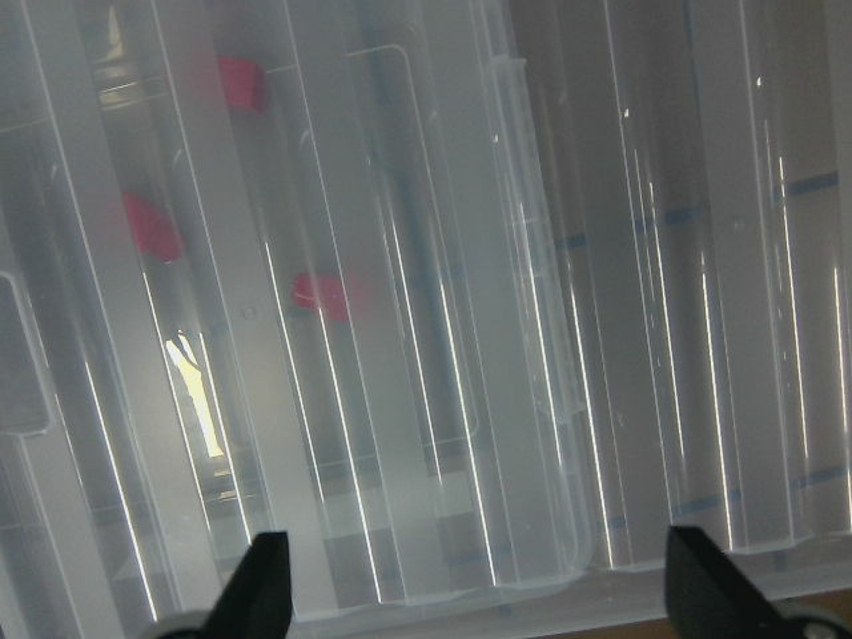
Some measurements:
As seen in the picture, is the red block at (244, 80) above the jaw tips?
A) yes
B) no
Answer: A)
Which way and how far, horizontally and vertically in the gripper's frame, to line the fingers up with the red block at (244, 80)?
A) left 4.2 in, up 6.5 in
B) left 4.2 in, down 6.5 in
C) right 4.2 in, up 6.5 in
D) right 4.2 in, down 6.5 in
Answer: A)
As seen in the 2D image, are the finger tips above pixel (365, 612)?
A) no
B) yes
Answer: B)
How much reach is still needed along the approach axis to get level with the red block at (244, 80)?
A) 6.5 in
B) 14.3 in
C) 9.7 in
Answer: A)
